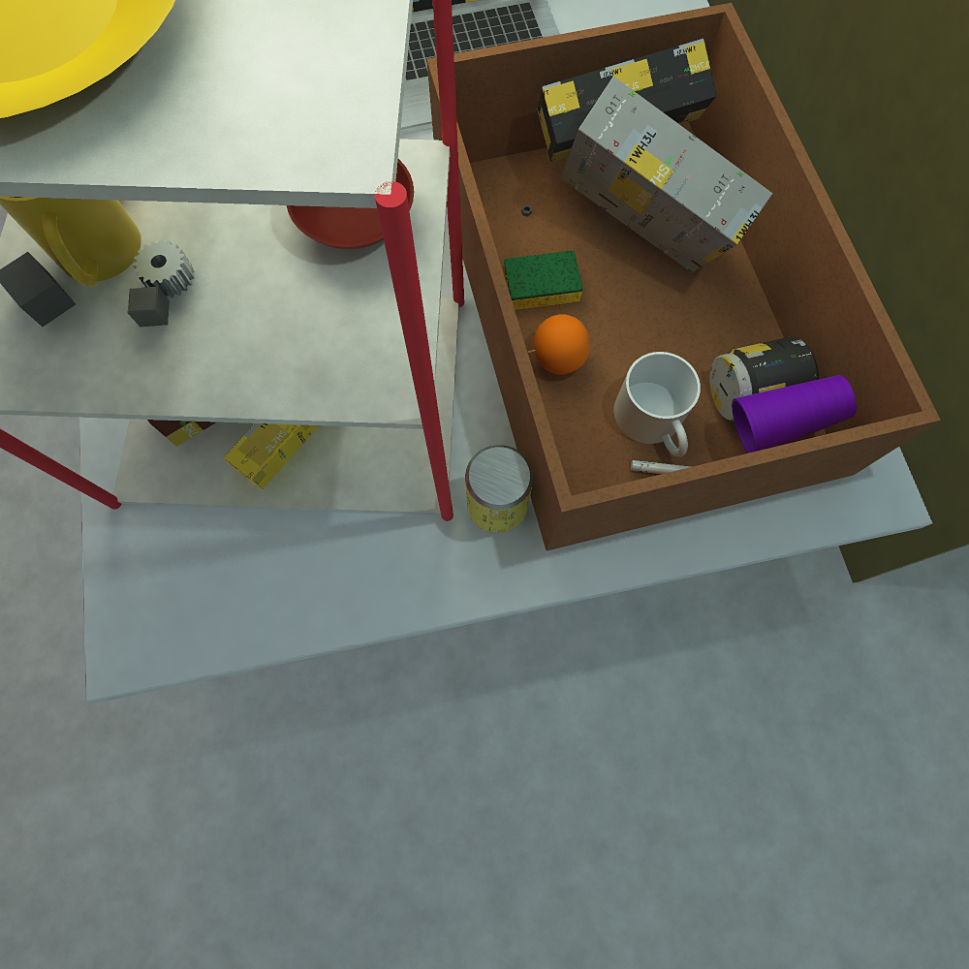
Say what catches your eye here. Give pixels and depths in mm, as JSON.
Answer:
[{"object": "box", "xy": [649, 77], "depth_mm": 836}, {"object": "block", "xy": [35, 289], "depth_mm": 575}]

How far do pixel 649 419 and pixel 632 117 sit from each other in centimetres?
33.1

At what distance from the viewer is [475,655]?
1.40 m

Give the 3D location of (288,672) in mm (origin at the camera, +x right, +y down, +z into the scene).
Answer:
(-399, 383, 1386)

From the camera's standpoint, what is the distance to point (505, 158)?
39.52 inches

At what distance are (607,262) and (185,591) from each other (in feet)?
2.28

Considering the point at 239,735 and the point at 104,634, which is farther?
the point at 239,735

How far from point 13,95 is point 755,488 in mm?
730

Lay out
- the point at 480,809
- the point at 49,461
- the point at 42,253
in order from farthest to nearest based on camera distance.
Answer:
the point at 480,809 → the point at 49,461 → the point at 42,253

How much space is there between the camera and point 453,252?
0.82 meters

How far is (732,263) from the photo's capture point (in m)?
0.95

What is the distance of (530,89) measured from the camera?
0.91m

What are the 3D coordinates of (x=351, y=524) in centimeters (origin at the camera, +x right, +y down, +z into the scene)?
(-16.2, 4.9, 83.1)

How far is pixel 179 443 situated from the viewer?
33.43 inches

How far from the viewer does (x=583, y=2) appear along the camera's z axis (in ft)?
3.63

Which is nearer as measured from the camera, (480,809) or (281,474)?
(281,474)

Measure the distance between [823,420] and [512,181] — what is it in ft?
1.81

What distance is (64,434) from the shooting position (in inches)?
60.96
